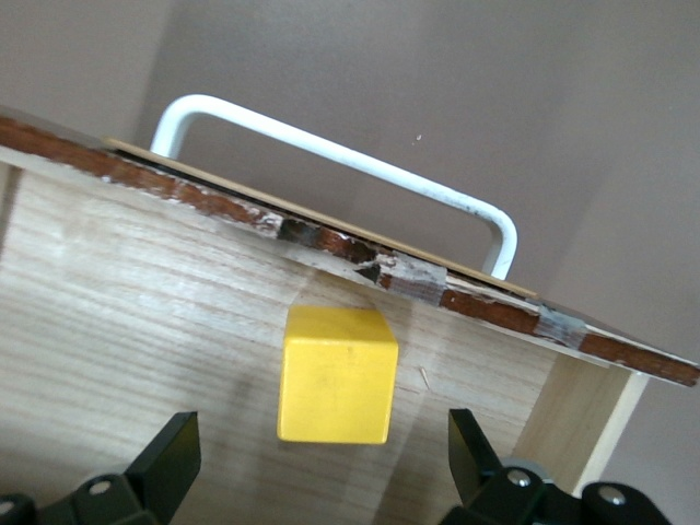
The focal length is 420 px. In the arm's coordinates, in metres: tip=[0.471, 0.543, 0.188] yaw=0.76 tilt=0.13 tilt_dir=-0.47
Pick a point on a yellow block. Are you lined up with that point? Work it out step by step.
Yellow block: pixel (341, 350)
Going straight down, the gripper lands at: (325, 400)
Gap right in the image ≈ 0.008 m
Gap up in the image ≈ 0.021 m
Image right, in the arm's axes = (cos(yaw), sin(yaw)) = (cos(0.76), sin(0.76)) = (0.725, 0.689)
Image up, in the arm's axes = (-sin(yaw), cos(yaw)) = (-0.689, 0.725)
Move = gap right × image right + gap up × image up = 0.008 × (0.725, 0.689) + 0.021 × (-0.689, 0.725) = (-0.009, 0.021) m
New position = tip + move = (0.471, 0.543) + (-0.009, 0.021) = (0.462, 0.564) m
Length of the move = √((-0.009)² + 0.021²) = 0.023 m
Lined up (within 0.02 m)? 0.023 ≥ 0.02, so no
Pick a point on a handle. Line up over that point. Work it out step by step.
Handle: pixel (183, 109)
Going straight down, the gripper lands at: (325, 400)
Gap right in the image ≈ -0.056 m
Gap up in the image ≈ 0.118 m
Image right, in the arm's axes = (cos(yaw), sin(yaw)) = (cos(0.76), sin(0.76)) = (0.725, 0.689)
Image up, in the arm's axes = (-sin(yaw), cos(yaw)) = (-0.689, 0.725)
Move = gap right × image right + gap up × image up = -0.056 × (0.725, 0.689) + 0.118 × (-0.689, 0.725) = (-0.122, 0.047) m
New position = tip + move = (0.471, 0.543) + (-0.122, 0.047) = (0.349, 0.590) m
Length of the move = √((-0.122)² + 0.047²) = 0.131 m
Lined up before the move (within 0.02 m)? 0.131 ≥ 0.02, so no
